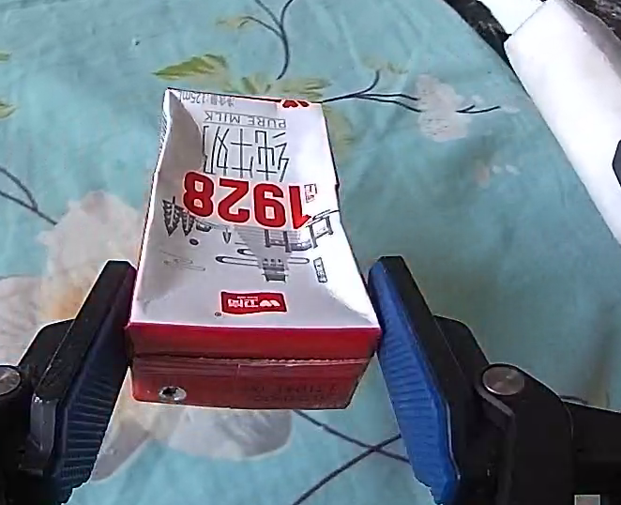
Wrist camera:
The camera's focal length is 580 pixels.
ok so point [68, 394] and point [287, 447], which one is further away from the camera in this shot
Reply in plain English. Point [287, 447].
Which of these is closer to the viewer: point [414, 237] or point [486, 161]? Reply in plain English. Pretty sure it's point [414, 237].
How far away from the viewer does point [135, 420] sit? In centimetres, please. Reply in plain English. Looks like 16 cm.
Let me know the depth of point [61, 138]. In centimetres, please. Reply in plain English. 21 cm from the camera.
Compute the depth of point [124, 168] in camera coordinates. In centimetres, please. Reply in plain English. Estimated at 21 cm.
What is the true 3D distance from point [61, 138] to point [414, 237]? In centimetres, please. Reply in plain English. They're about 14 cm apart.
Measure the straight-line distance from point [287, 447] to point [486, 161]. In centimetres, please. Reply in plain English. Best guess: 16 cm.
